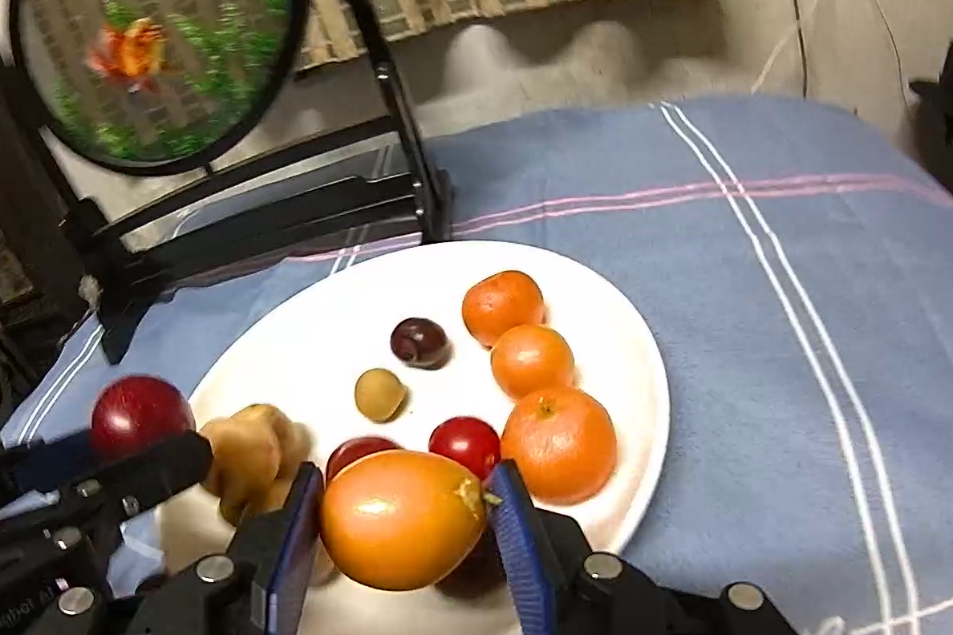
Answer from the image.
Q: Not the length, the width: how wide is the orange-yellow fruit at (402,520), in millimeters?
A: About 37 mm.
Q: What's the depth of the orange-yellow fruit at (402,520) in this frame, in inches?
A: About 3.8 in.
